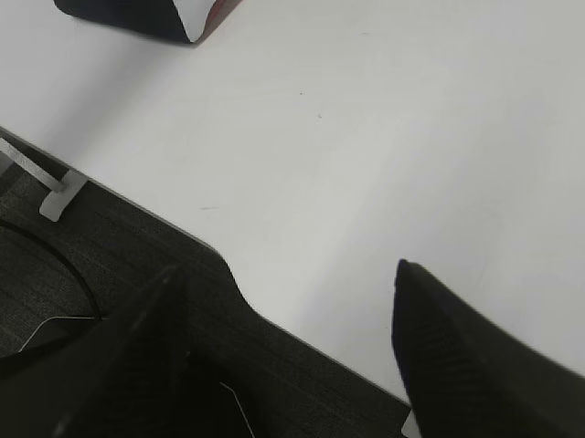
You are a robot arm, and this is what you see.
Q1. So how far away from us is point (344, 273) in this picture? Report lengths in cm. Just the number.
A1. 31.6

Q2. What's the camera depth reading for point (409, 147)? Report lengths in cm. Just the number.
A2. 35.4

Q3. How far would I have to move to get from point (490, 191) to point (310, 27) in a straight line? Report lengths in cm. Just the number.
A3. 21.0

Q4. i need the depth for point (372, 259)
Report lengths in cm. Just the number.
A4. 31.9

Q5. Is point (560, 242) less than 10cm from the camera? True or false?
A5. False.

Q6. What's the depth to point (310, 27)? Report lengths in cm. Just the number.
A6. 40.5

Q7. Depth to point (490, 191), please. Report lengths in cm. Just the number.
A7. 33.7

